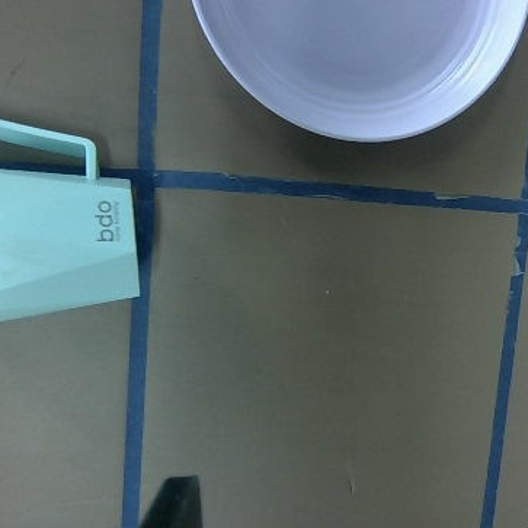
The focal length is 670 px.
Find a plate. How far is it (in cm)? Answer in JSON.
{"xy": [367, 15], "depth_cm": 40.1}
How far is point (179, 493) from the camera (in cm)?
13.8
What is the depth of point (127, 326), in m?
0.402
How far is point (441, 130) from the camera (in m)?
0.428
